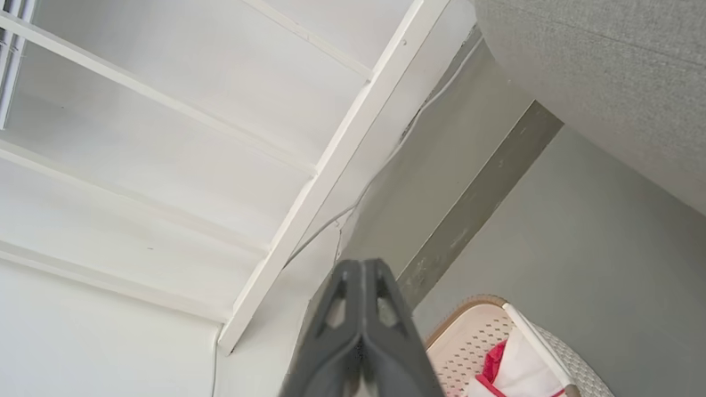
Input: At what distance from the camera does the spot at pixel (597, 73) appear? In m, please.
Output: That's 0.280 m.
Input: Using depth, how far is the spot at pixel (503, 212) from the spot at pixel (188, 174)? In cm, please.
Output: About 70.8 cm apart.
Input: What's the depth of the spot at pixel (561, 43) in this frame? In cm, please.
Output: The depth is 30.9 cm.
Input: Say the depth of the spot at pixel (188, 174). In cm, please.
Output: The camera is 102.6 cm from the spot at pixel (188, 174).
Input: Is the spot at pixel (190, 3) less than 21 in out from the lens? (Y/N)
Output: N
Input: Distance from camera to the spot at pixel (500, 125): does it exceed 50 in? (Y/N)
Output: N
